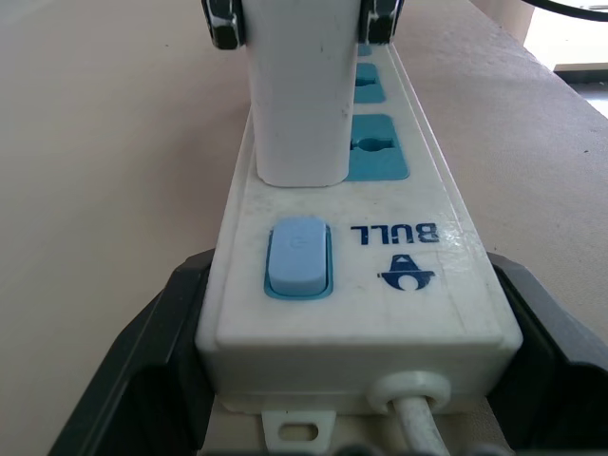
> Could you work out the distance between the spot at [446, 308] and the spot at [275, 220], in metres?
0.040
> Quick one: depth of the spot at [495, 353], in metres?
0.065
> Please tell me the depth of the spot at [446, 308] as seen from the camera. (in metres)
0.067
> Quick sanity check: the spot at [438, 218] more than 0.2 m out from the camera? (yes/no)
no
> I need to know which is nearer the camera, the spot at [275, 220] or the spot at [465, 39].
spot at [275, 220]
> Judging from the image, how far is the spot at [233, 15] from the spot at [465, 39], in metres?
0.237
